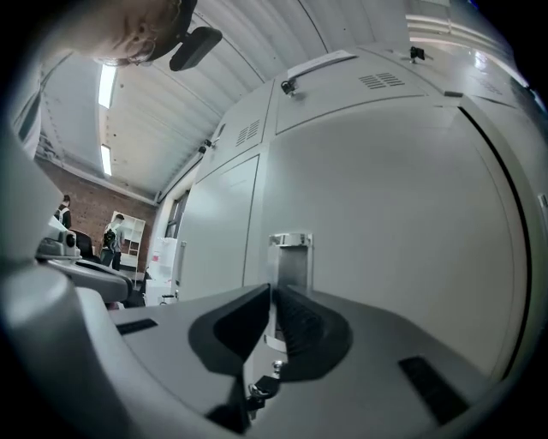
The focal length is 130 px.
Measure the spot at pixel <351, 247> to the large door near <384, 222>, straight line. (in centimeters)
Around 4.1cm, point to point.
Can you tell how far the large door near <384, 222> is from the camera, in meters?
Maybe 0.101m.
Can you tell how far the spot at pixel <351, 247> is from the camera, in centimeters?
It's about 10.9cm away.
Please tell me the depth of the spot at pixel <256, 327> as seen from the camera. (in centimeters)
7.8cm, roughly.
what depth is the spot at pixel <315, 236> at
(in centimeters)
The spot at pixel <315, 236> sits about 12.5cm away.
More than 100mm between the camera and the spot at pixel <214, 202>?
Yes
